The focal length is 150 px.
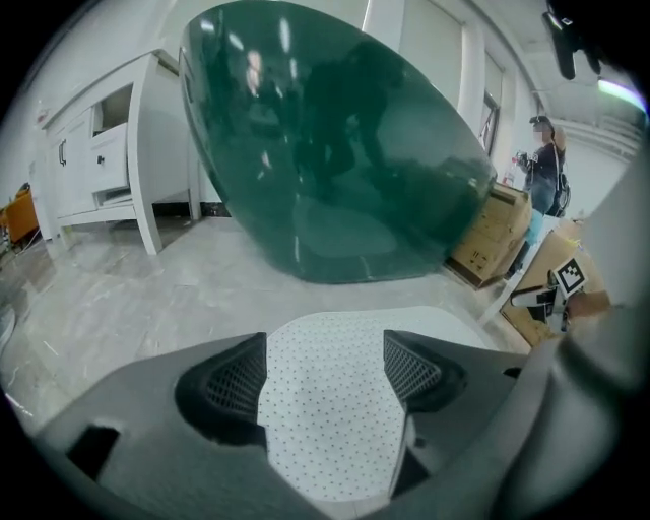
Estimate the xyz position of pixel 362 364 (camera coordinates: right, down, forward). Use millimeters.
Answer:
(76, 218, 278)

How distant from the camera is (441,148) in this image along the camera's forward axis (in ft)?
0.816

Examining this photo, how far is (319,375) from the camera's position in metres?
0.248

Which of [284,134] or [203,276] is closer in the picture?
[284,134]

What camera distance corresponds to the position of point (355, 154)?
0.234m

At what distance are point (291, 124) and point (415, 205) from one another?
324mm

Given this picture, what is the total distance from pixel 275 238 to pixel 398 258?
374 millimetres

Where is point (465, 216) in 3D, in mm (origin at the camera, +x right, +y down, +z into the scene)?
(504, -154, 426)

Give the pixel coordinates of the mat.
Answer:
[335,407]

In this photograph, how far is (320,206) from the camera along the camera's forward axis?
0.292 meters

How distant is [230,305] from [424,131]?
59.1 cm

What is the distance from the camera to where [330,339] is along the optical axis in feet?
1.048

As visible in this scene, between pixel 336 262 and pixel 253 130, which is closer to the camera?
pixel 253 130

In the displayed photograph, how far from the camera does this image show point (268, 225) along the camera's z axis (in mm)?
327

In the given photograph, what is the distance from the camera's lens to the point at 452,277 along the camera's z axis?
0.689 metres

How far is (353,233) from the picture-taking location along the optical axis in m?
0.350

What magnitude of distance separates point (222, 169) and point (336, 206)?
9.45 inches

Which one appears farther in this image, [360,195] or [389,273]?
[389,273]

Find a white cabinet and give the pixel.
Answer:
[103,164]
